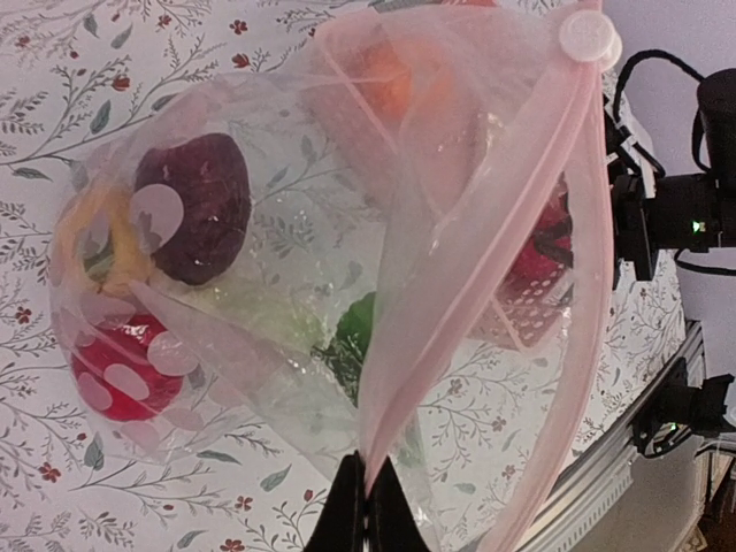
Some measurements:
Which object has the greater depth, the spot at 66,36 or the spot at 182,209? the spot at 66,36
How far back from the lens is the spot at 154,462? 24.7 centimeters
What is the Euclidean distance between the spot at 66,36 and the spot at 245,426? 37.7 centimeters
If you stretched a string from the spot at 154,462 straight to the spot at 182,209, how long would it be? 19.7 centimeters
